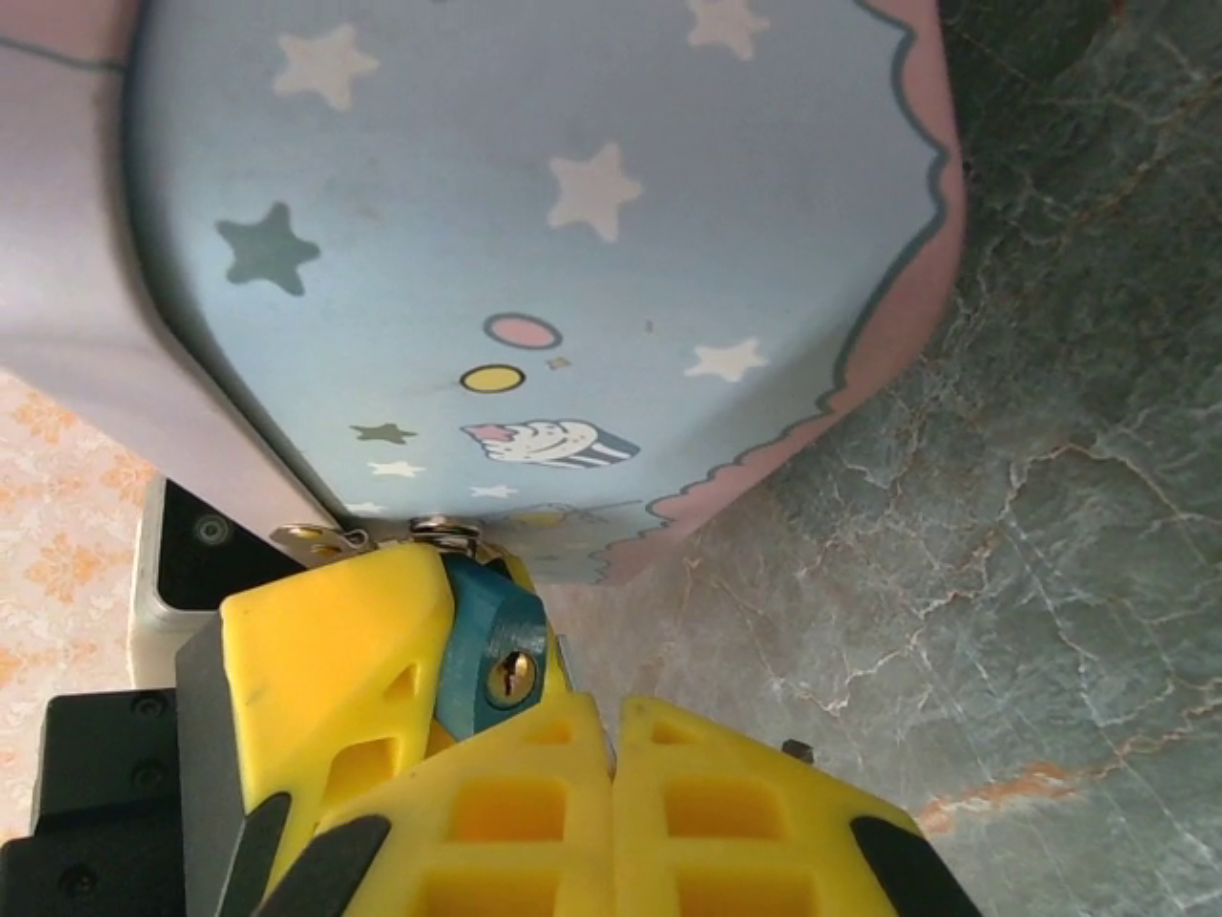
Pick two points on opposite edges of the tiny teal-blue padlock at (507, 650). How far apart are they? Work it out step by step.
Actual size ~ 1.5 cm
Opposite edges: (447, 647), (546, 653)
Size in the image = sqrt((546 - 447)**2 + (653 - 647)**2) = 99 px
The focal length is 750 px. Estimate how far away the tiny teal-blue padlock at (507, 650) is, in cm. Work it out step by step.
Depth = focal length * actual size / size in the image = 750 * 1.5 / 99 = 11.4 cm
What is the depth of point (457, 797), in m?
0.069
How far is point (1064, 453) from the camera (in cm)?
10.7
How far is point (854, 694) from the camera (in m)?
0.165
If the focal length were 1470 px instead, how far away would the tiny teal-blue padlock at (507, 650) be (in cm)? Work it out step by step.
Depth = focal length * actual size / size in the image = 1470 * 1.5 / 99 = 22.3 cm
